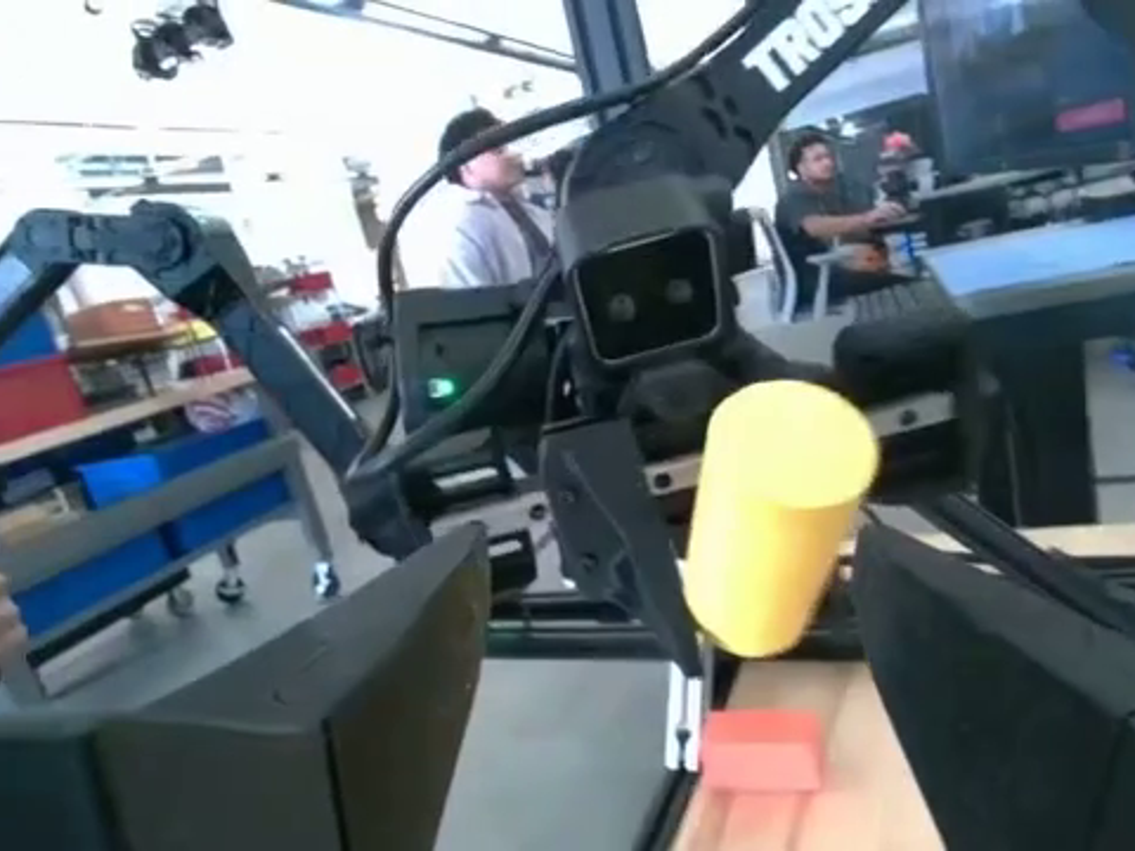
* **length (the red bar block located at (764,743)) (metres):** 0.065
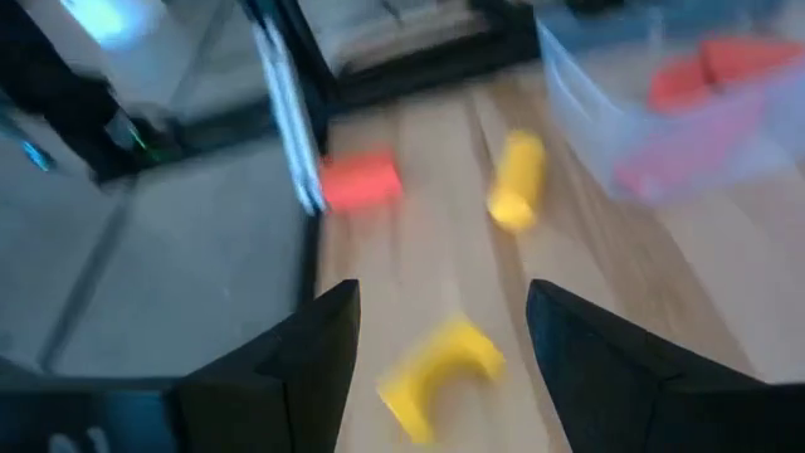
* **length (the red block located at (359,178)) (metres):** 0.063
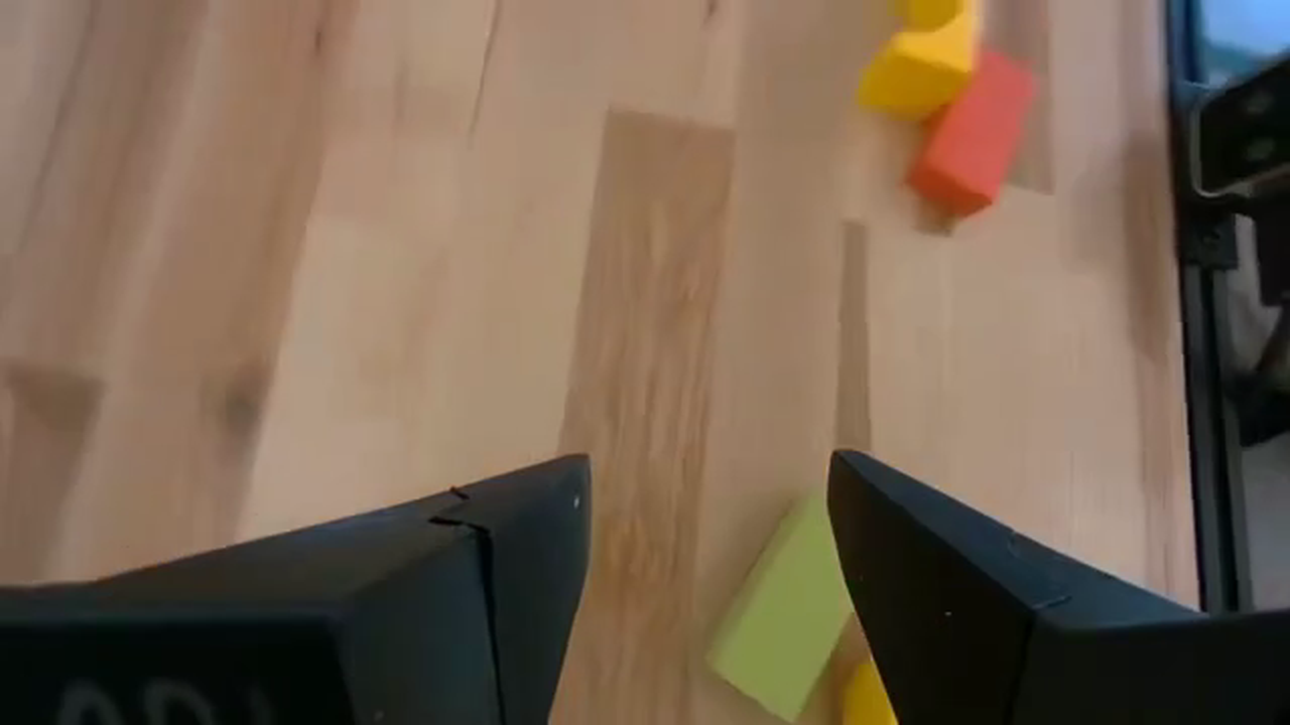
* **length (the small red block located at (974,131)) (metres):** 0.061
